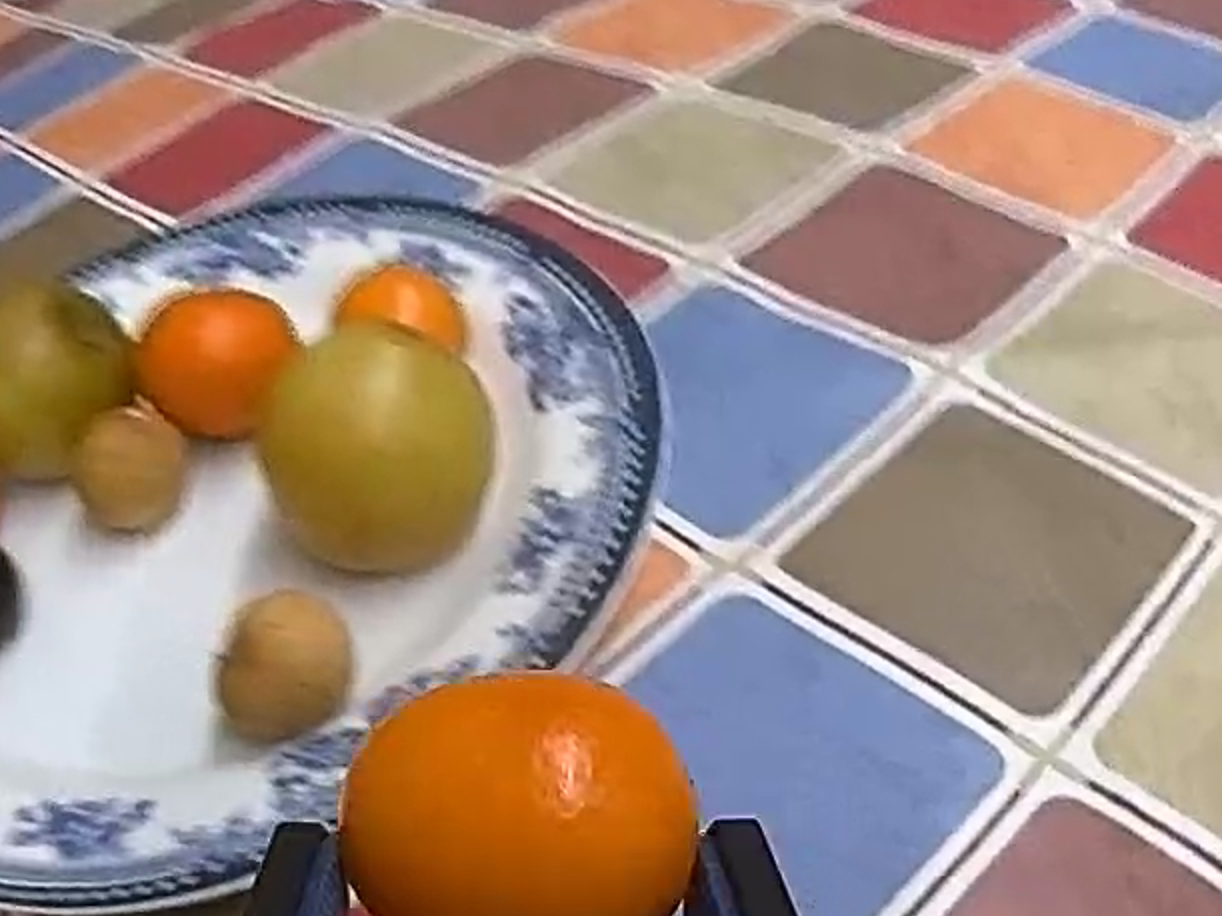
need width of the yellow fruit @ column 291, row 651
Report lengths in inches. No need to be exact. Roughly 1 inch.
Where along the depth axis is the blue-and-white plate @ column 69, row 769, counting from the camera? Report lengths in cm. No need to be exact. 23 centimeters or so.
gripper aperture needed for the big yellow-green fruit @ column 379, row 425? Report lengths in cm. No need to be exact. Maybe 5 centimeters.
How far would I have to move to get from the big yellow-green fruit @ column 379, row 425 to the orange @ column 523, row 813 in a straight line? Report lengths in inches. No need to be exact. Estimated: 5 inches.
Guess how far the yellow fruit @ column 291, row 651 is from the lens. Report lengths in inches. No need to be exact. Approximately 9 inches.
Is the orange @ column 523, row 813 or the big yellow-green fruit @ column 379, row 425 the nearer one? The nearer one is the orange.
